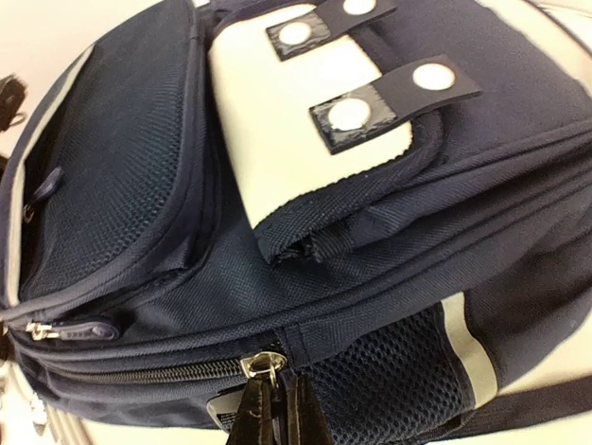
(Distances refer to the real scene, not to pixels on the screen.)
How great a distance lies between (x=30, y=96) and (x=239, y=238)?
655 mm

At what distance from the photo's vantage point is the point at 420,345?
106mm

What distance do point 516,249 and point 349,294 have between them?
63 millimetres

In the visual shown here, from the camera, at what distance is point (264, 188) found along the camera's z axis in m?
0.10

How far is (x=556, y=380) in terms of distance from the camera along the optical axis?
0.445ft

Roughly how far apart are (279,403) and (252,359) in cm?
1.7

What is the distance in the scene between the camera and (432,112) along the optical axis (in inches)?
3.67

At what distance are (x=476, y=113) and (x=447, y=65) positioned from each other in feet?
0.06

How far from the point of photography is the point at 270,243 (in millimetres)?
95

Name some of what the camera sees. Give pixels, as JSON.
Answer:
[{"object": "mesh side pocket", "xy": [393, 375]}]

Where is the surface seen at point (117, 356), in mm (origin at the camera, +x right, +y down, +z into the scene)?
(-67, 50, 103)

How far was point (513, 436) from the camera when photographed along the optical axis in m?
0.13

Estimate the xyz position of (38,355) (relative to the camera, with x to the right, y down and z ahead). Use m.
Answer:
(-0.116, 0.060, 0.106)

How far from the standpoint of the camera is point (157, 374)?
100 mm

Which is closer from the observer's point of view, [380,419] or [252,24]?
[380,419]

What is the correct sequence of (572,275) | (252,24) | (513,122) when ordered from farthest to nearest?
(252,24)
(572,275)
(513,122)

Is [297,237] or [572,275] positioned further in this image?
[572,275]

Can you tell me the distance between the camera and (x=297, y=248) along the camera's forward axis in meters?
0.10
